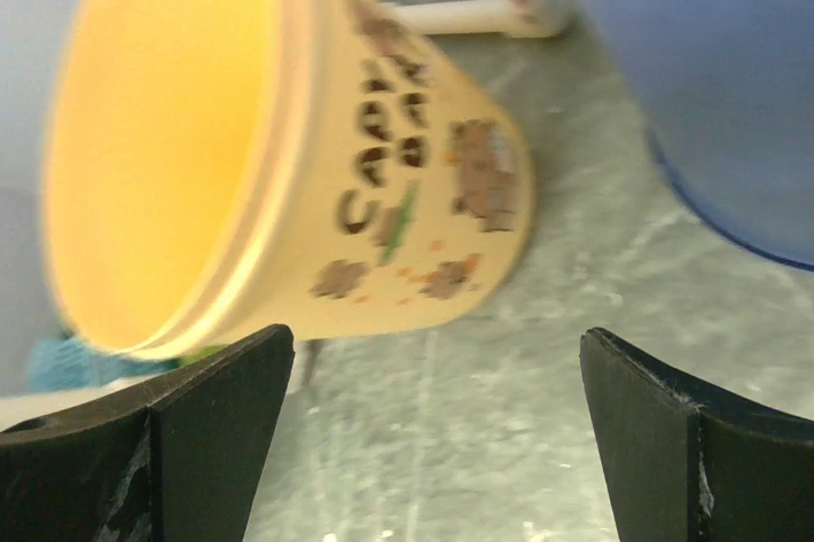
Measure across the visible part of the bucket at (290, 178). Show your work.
Real size: about 31.3 cm
Opposite edges: (46, 179), (533, 179)
Size in the image = 533 - 46 = 487 px
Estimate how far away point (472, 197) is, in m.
0.30
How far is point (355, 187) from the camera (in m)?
0.22
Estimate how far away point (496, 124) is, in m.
0.32
